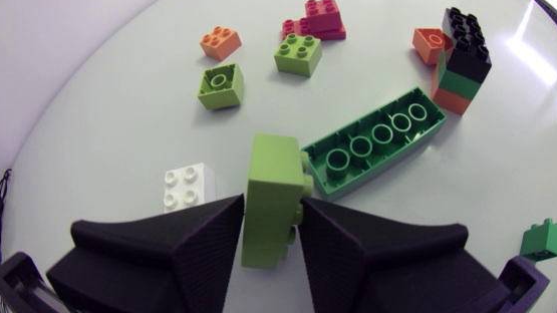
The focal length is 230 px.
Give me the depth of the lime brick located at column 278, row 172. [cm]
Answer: 8.5 centimetres
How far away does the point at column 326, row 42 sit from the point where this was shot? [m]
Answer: 0.199 metres
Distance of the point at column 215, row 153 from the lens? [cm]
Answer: 16.8 centimetres
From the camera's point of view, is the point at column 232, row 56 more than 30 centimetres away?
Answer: No
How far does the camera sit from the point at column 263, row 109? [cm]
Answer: 17.7 centimetres
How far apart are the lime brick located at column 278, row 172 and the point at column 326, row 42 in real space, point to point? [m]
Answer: 0.169 metres
